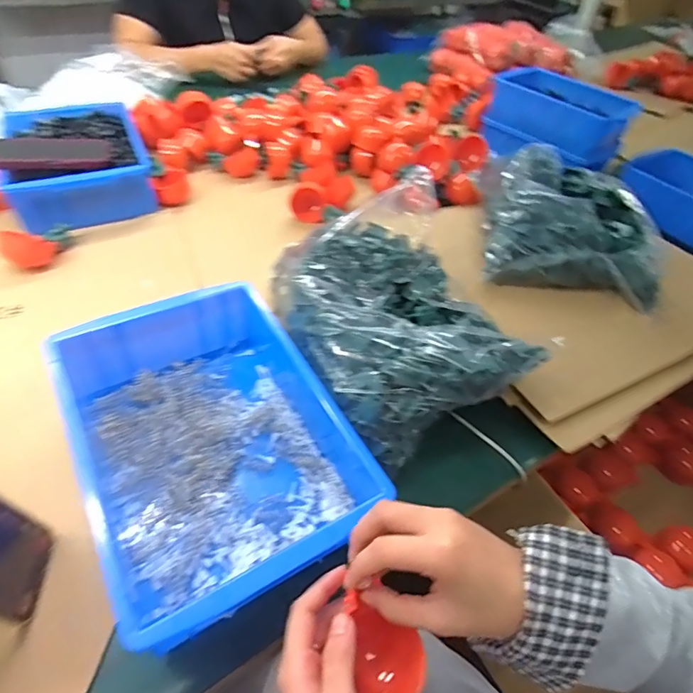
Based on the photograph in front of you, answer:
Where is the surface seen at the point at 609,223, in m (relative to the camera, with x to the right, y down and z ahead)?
(0.434, -0.203, 0.764)

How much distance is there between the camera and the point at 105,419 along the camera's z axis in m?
0.453

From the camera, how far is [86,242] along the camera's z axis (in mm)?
689

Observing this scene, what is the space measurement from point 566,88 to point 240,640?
45.85 inches

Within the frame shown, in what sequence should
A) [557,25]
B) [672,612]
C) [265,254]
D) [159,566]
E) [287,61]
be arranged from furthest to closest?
1. [557,25]
2. [287,61]
3. [265,254]
4. [159,566]
5. [672,612]

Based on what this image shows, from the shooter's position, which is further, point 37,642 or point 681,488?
point 681,488

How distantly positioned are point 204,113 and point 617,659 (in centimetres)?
98.3

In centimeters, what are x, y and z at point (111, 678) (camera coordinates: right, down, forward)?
(-17.1, 24.1, 33.6)

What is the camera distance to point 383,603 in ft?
0.987

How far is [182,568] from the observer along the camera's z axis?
1.251 feet

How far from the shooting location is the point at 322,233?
0.565 m

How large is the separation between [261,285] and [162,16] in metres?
1.106

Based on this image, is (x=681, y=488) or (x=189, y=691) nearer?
(x=189, y=691)

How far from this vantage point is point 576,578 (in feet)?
0.933

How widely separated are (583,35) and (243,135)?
1.230 m

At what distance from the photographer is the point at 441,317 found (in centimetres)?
53.5

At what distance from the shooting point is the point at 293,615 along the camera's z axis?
30.8 centimetres

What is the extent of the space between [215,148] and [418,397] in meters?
0.703

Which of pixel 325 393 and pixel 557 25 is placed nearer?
pixel 325 393

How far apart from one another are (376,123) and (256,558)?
0.813 meters

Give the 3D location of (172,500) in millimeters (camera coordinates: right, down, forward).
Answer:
(-156, 138, 415)

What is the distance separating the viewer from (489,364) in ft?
1.494

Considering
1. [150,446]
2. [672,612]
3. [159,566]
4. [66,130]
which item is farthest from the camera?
[66,130]
